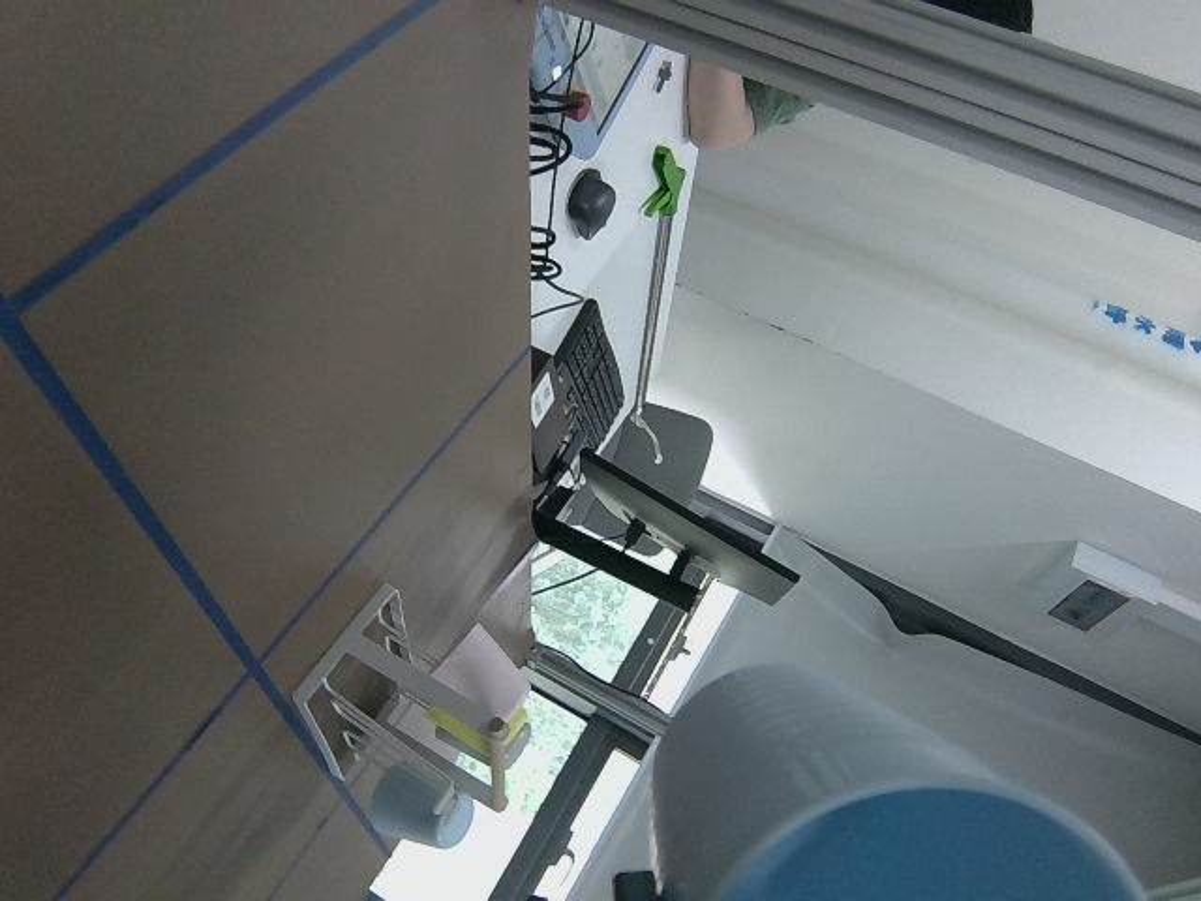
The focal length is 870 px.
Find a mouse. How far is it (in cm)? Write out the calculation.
Position in the image: (593, 198)
Edge pixels: (572, 219), (607, 184)
Apparent size = sqrt((607 - 572)^2 + (219 - 184)^2) = 49 px
Actual size: about 5.9 cm
Depth = focal length * actual size / apparent size = 870 * 5.9 / 49 = 104.8 cm
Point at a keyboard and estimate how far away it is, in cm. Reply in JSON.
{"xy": [586, 361], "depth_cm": 135.4}
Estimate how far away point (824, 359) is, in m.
2.424
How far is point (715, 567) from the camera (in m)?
1.284
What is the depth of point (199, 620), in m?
0.572
